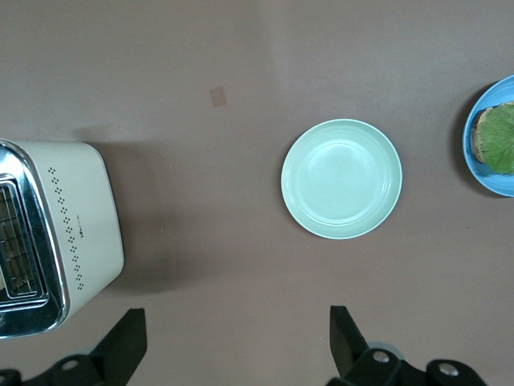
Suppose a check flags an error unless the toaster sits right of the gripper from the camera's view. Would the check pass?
no
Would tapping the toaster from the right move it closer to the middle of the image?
no
